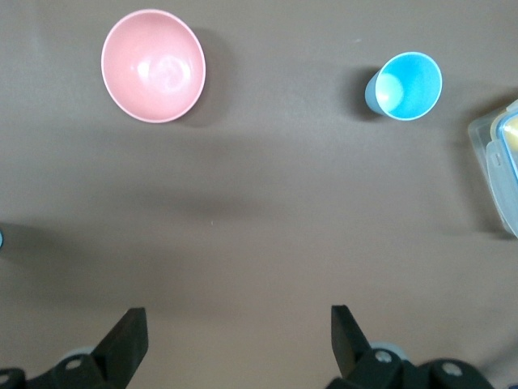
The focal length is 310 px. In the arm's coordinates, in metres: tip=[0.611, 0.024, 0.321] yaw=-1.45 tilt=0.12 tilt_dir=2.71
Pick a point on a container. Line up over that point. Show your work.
Container: pixel (497, 163)
Going straight down, the gripper lands at: (264, 189)
Gap right in the picture: about 0.297 m
Gap up in the picture: about 0.045 m
Picture right, in the arm's axes = (cos(yaw), sin(yaw)) = (cos(-1.45), sin(-1.45)) = (0.121, -0.993)
Picture up, in the arm's axes = (-sin(yaw), cos(yaw)) = (0.993, 0.121)
Move = gap right * picture right + gap up * picture up = 0.297 * (0.121, -0.993) + 0.045 * (0.993, 0.121) = (0.081, -0.289) m
New position = tip + move = (0.611, 0.024) + (0.081, -0.289) = (0.692, -0.265) m
Length of the move = sqrt(0.081^2 + (-0.289)^2) = 0.300 m
Lined up before moving (within 0.02 m)? 0.300 >= 0.02, so no
